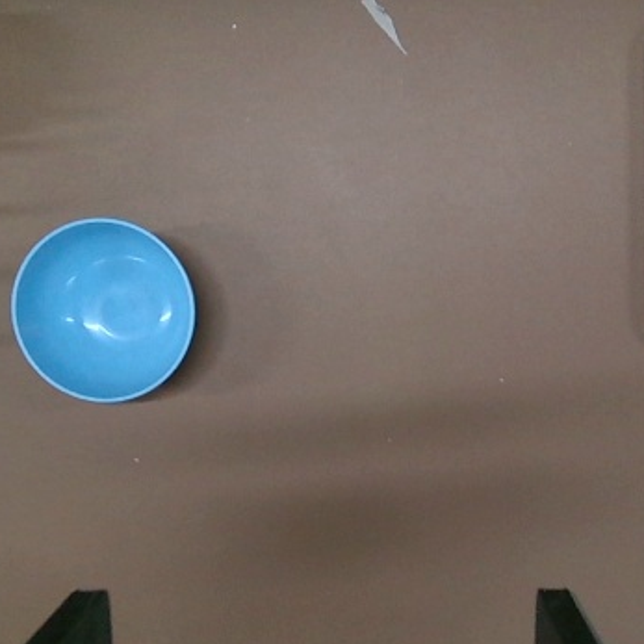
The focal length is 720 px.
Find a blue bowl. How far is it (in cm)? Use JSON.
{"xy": [103, 307], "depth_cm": 56.0}
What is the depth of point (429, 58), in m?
0.552
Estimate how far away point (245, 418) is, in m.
0.577
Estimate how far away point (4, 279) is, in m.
0.570
